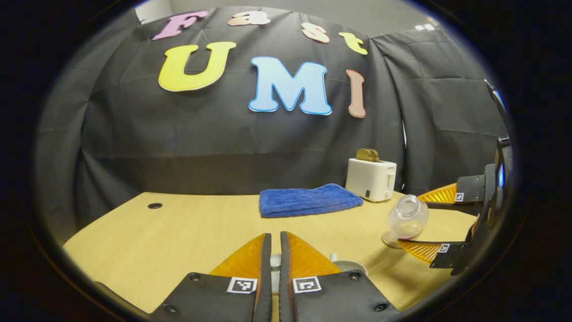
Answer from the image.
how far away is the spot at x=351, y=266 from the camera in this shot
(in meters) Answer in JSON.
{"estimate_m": 0.170}
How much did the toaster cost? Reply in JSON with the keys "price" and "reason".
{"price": null, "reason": "I can't tell what the toaster cost from a photo."}
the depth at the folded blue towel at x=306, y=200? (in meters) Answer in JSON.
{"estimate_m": 0.526}
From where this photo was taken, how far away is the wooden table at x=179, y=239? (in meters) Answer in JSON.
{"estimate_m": 0.263}
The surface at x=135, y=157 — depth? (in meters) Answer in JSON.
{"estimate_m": 0.460}
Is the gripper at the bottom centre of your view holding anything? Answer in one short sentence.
I can't see anything clearly held between its fingers, which look closed or nearly closed.
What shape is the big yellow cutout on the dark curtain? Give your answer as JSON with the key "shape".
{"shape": "letter U"}
